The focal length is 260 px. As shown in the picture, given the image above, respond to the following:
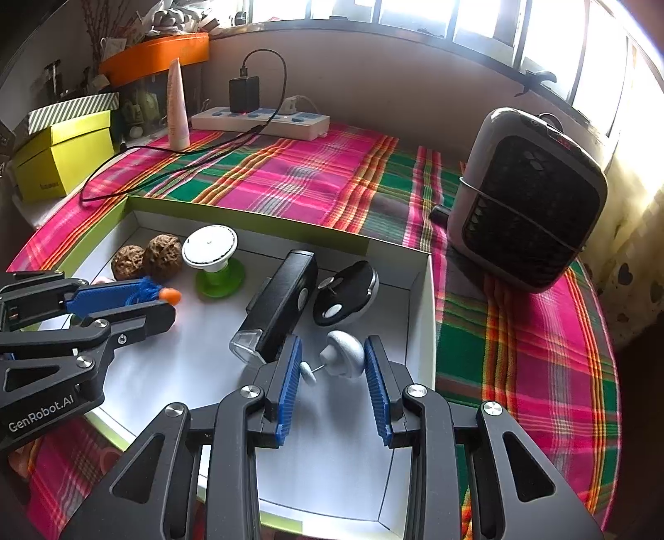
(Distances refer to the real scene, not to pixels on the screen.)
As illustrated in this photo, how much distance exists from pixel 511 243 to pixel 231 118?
1.391ft

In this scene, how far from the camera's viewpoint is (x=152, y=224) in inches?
6.89

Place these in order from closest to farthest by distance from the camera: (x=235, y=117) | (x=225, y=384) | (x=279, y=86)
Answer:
(x=225, y=384)
(x=235, y=117)
(x=279, y=86)

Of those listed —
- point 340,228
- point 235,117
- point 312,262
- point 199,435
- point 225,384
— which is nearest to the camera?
point 199,435

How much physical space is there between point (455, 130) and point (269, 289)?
18.17 inches

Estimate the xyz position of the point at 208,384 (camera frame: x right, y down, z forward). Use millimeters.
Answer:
(-63, 54, 113)

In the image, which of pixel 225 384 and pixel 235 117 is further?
pixel 235 117

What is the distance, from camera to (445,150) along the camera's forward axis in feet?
1.317

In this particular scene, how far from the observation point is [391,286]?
0.545 feet

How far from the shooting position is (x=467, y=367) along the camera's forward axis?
0.134 metres

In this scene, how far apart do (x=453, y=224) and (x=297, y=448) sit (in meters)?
0.189

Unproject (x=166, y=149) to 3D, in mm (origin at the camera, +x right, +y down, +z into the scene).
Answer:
(-239, -188, 282)

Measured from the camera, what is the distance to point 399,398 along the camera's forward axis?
2.90 inches

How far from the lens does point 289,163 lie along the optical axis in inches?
10.76

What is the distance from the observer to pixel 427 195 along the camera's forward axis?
26.2 cm

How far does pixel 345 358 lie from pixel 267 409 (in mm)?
43

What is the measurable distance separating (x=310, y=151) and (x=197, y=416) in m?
0.317

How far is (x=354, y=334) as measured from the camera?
141 mm

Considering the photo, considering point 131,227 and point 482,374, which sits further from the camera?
point 131,227

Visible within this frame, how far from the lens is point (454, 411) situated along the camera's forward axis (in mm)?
71

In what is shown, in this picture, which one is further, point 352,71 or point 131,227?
point 352,71

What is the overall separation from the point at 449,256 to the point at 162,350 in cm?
21.9

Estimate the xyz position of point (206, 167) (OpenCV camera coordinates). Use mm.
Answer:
(-148, -133, 260)
